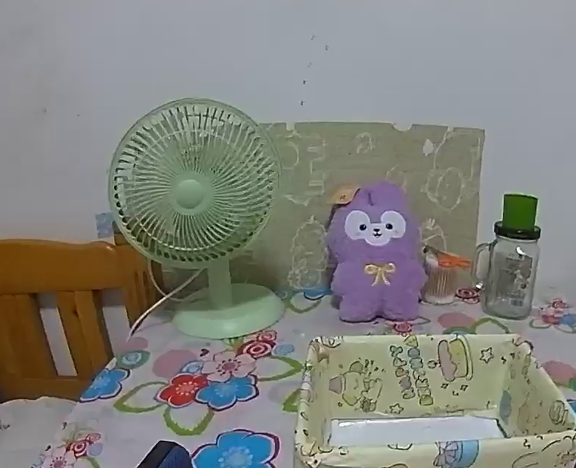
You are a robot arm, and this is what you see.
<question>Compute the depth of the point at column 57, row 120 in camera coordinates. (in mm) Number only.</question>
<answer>761</answer>
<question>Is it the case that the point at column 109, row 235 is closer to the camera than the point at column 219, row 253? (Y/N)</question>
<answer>N</answer>
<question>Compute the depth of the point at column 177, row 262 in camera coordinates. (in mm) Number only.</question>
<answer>580</answer>
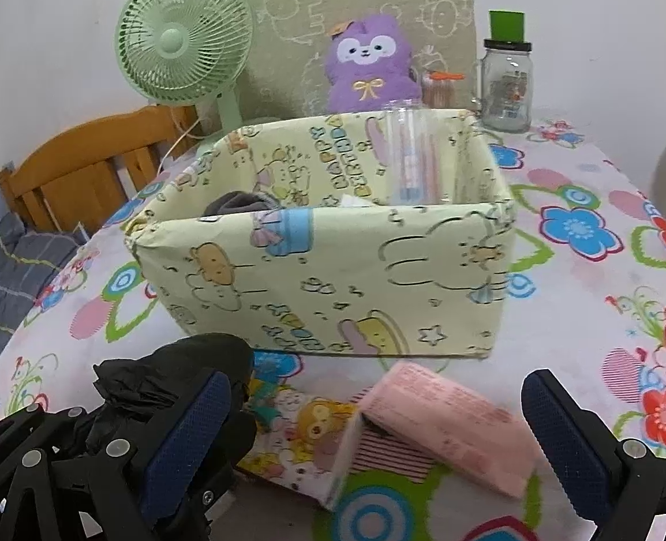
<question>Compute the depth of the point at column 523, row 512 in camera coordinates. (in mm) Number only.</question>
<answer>114</answer>
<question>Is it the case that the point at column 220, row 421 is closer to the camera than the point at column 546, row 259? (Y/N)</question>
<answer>Y</answer>
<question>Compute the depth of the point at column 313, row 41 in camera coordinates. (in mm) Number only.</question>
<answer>544</answer>
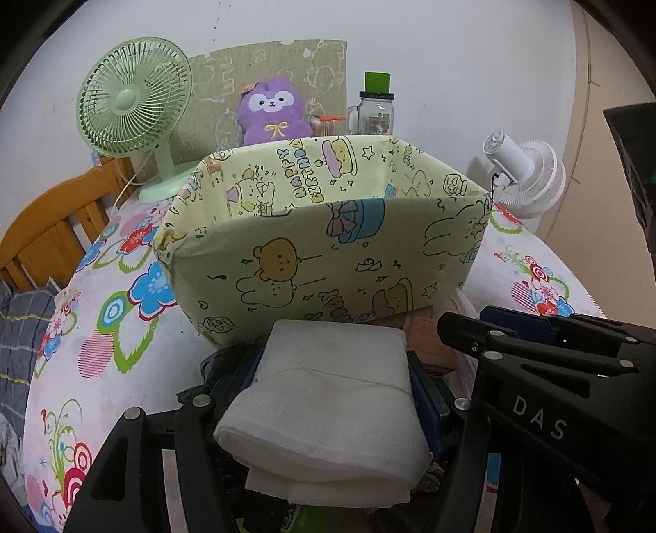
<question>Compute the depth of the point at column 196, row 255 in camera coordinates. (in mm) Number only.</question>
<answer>99</answer>
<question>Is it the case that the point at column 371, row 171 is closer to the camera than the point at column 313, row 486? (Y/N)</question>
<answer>N</answer>
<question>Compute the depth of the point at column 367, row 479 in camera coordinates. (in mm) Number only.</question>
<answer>55</answer>
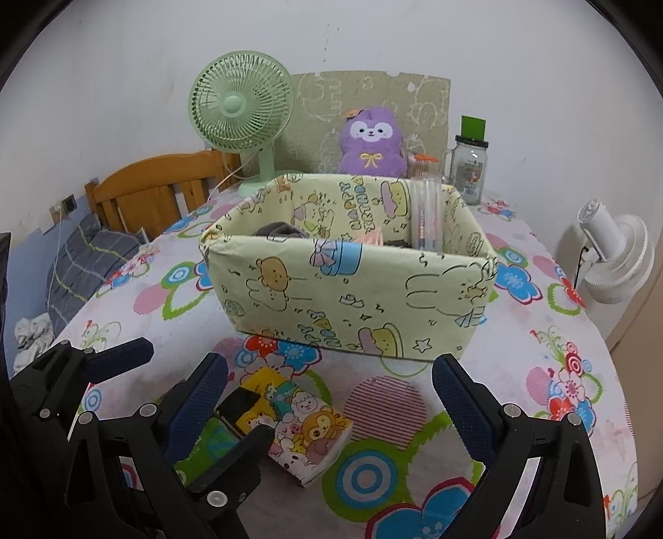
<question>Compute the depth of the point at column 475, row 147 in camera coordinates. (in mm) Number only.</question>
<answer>384</answer>
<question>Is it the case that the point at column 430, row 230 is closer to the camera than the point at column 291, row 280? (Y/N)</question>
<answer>N</answer>
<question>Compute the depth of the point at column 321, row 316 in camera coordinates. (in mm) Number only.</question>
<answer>171</answer>
